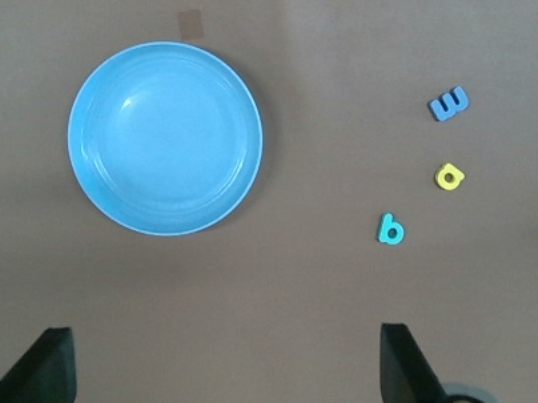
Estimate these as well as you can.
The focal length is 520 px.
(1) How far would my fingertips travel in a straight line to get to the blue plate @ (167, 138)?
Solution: The gap is 39.4 centimeters.
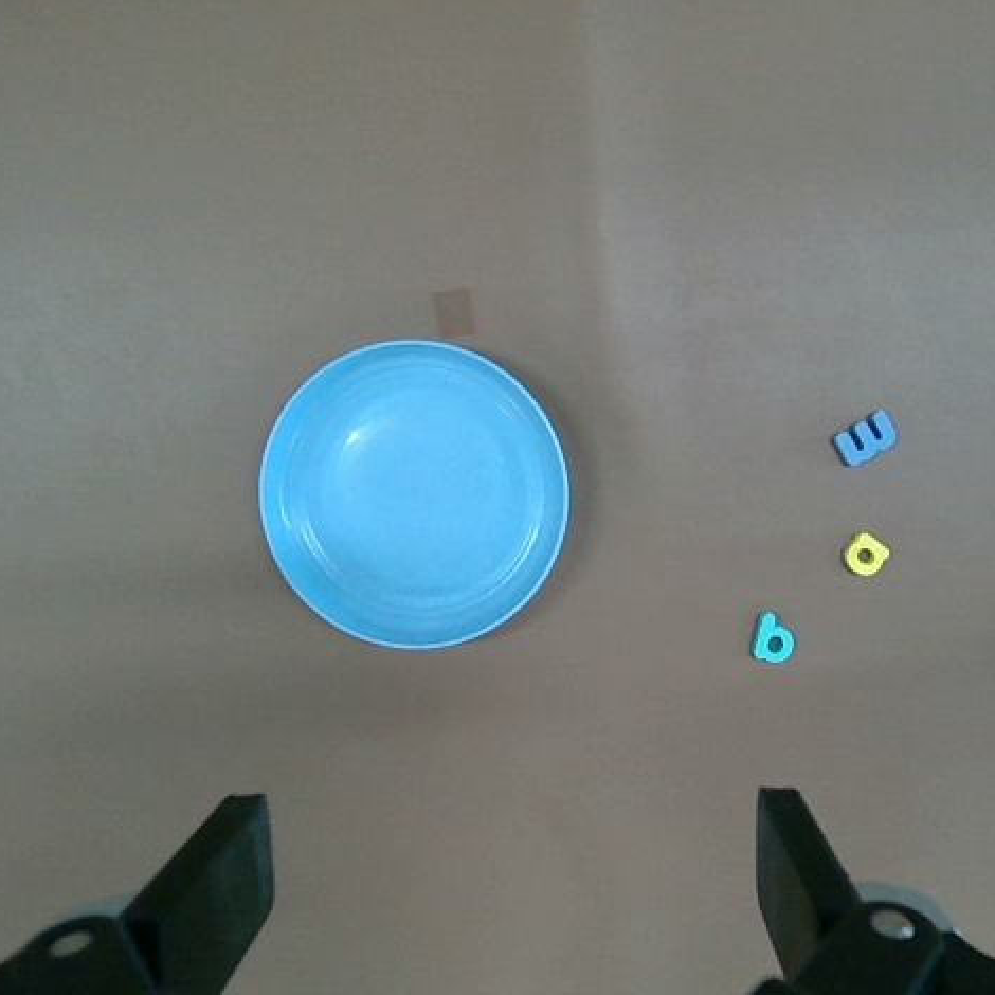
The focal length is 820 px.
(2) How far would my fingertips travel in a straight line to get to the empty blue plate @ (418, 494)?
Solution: The gap is 39.5 centimeters.
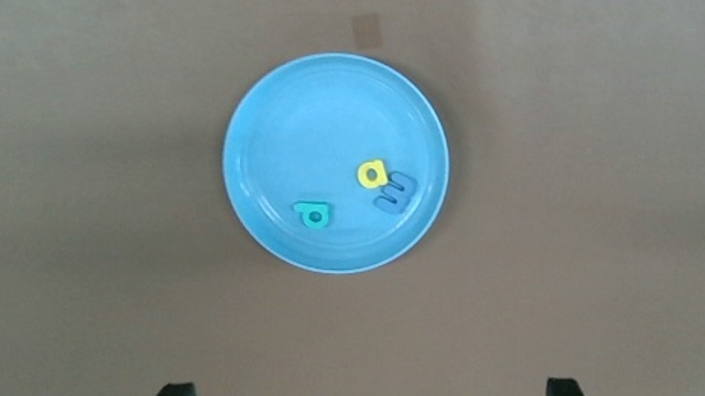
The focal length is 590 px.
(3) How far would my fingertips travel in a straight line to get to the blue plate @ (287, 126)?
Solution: The gap is 39.4 centimeters.
